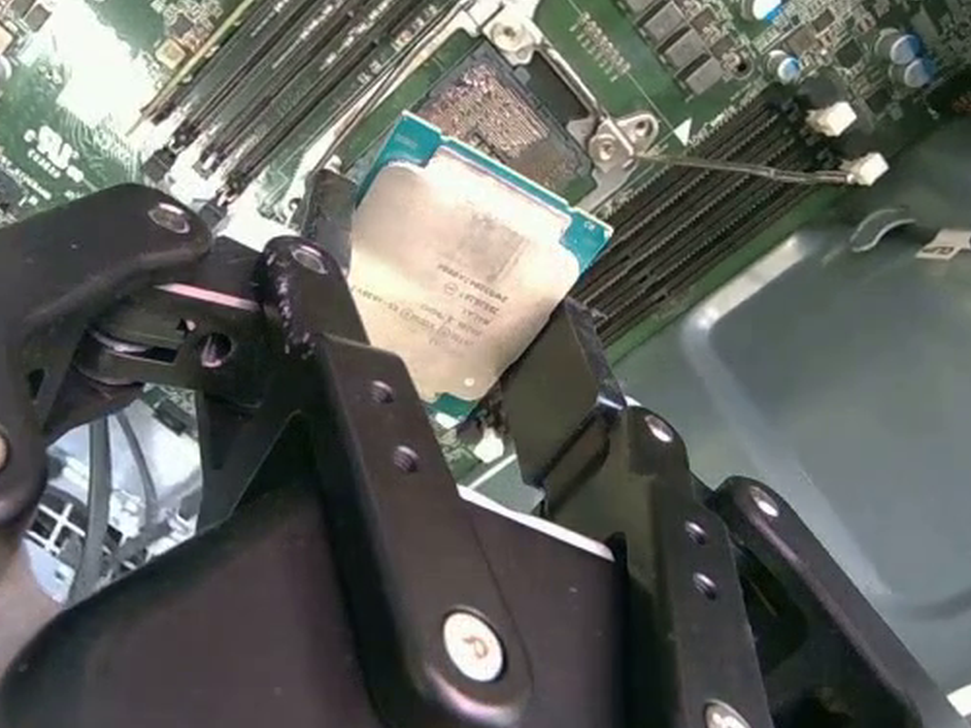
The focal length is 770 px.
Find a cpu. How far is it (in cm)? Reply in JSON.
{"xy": [457, 286], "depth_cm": 14.1}
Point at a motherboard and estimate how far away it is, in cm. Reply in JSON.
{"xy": [105, 66], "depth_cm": 22.6}
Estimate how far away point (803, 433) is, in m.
0.205
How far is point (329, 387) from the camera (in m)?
0.082
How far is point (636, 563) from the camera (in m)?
0.088
